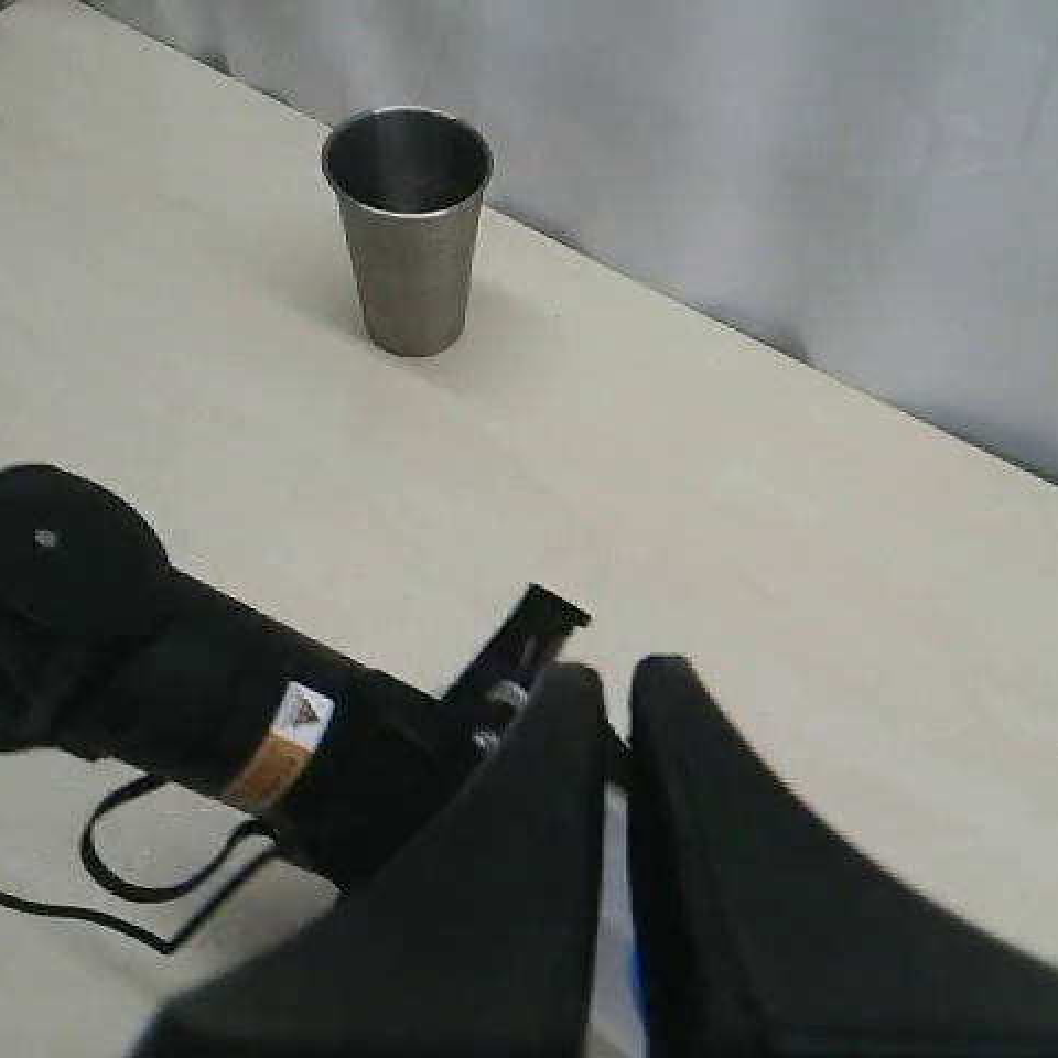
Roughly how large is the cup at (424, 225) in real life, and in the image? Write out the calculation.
Real size ~ 14.1 cm
Opposite edges: (392, 107), (455, 339)
Size in the image = sqrt((455 - 392)**2 + (339 - 107)**2) = 240 px
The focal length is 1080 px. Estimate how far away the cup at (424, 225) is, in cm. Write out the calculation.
Depth = focal length * real size / size in the image = 1080 * 14.1 / 240 = 63.5 cm
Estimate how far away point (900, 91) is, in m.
0.55
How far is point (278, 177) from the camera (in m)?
0.77
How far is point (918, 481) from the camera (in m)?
0.67
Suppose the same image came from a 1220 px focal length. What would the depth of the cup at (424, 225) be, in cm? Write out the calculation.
Depth = focal length * real size / size in the image = 1220 * 14.1 / 240 = 71.7 cm
